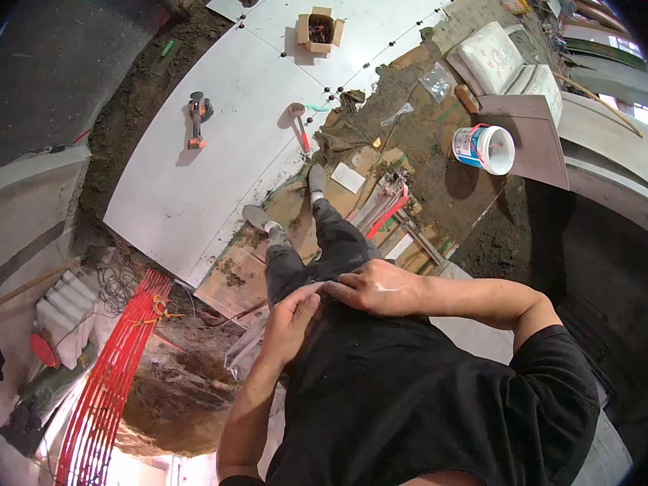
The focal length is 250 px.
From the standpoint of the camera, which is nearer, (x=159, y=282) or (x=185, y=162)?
(x=185, y=162)

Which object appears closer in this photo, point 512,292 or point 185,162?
point 512,292

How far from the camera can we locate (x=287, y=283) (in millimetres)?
718

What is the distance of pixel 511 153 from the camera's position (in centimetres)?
137.1

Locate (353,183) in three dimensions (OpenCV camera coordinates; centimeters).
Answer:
(18.2, -36.6, 151.8)

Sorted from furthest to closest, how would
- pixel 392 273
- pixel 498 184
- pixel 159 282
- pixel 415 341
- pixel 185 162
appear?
pixel 498 184 > pixel 159 282 > pixel 185 162 > pixel 392 273 > pixel 415 341

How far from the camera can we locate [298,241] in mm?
1636

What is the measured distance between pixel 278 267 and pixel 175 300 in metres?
1.364

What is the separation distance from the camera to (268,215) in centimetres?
150.5

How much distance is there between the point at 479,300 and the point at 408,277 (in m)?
0.130

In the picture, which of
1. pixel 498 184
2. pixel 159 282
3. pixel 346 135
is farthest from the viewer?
pixel 498 184

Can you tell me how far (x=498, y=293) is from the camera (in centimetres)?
33.8

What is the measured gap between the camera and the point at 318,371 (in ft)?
1.087

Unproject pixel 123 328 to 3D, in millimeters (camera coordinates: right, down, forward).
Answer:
(-1352, 568, 1212)

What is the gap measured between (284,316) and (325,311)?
68 mm

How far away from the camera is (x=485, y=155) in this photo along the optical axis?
4.404 feet

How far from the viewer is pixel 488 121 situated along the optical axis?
61.06 inches

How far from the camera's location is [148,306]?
1.562m

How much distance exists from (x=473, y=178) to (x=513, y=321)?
6.412 feet

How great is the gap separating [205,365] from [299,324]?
229.2 centimetres

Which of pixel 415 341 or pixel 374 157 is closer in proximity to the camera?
pixel 415 341

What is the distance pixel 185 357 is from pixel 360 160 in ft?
7.689

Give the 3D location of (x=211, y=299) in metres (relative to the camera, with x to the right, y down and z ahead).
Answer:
(-0.828, 0.418, 1.692)
